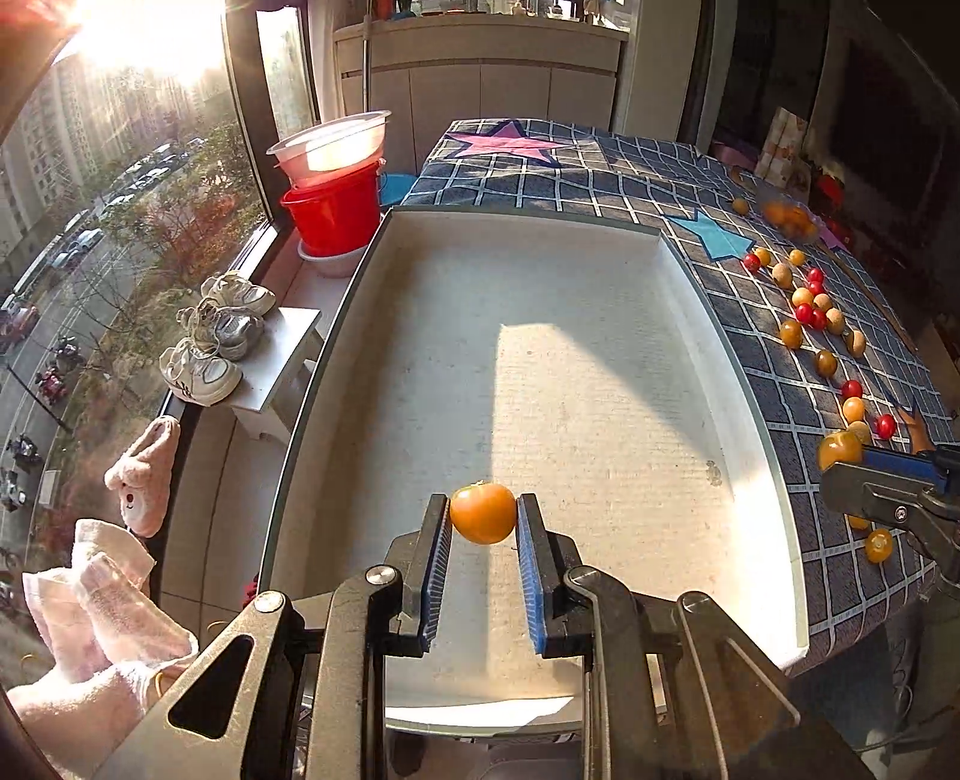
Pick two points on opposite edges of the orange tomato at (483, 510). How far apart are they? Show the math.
Real span: about 2.1 cm
Edge pixels: (483, 481), (483, 545)
Apparent span = 545 - 481 = 64 px
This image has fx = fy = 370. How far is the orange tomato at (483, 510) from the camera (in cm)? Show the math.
Distance from the camera = focal length * real span / apparent span = 370 * 2.1 / 64 = 12.1 cm
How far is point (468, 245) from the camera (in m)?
0.256
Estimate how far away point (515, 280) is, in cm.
23.8
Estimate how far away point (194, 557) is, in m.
0.574
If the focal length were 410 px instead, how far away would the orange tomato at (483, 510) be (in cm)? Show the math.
Distance from the camera = focal length * real span / apparent span = 410 * 2.1 / 64 = 13.5 cm
